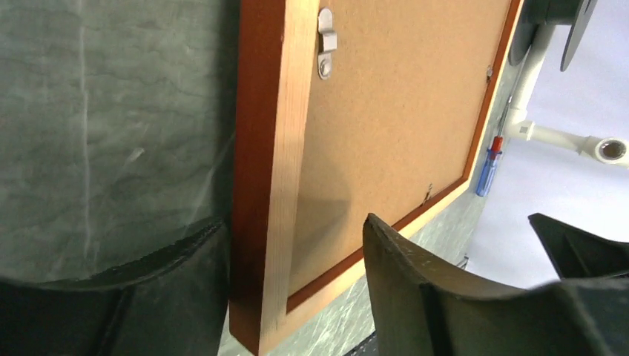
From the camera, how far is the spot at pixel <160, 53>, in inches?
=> The spot at pixel <160, 53> sits 4.0 in from the camera.
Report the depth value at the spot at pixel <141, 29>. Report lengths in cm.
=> Looking through the camera, the spot at pixel <141, 29> is about 9.5 cm away.
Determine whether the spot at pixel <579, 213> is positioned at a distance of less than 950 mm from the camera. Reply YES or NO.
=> YES.
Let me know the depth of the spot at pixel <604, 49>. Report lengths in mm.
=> The camera is separated from the spot at pixel <604, 49> by 667 mm.
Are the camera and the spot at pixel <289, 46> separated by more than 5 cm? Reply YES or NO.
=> YES.
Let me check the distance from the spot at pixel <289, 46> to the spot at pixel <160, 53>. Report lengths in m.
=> The spot at pixel <289, 46> and the spot at pixel <160, 53> sit about 0.042 m from each other.
